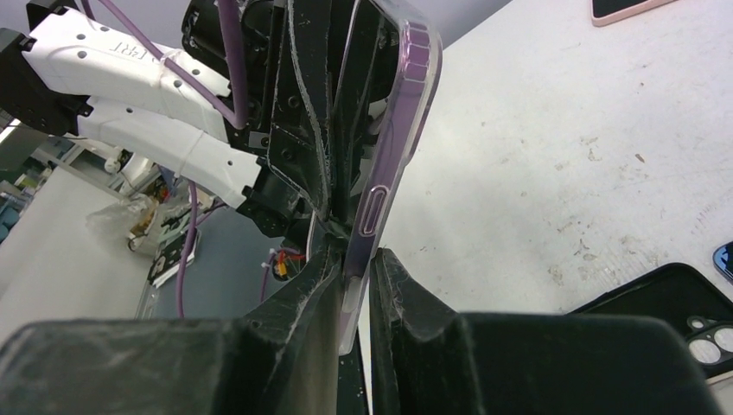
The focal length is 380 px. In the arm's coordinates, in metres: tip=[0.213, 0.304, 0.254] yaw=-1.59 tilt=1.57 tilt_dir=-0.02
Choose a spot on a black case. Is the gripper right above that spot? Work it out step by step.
Black case: pixel (683, 316)
Going straight down, the gripper lands at: (539, 389)
Error right in the image ~ 0.115 m
Error up in the image ~ 0.032 m
Image right, in the arm's axes = (cos(yaw), sin(yaw)) = (cos(-1.59), sin(-1.59)) = (-0.019, -1.000)
Image up, in the arm's axes = (-sin(yaw), cos(yaw)) = (1.000, -0.019)
Move = error right * image right + error up * image up = 0.115 * (-0.019, -1.000) + 0.032 * (1.000, -0.019) = (0.030, -0.116) m
Target = tip + move = (0.213, 0.304) + (0.030, -0.116) = (0.243, 0.188) m
Length of the move = sqrt(0.030**2 + (-0.116)**2) = 0.120 m
Lined up (within 0.02 m)? 0.120 >= 0.02, so no
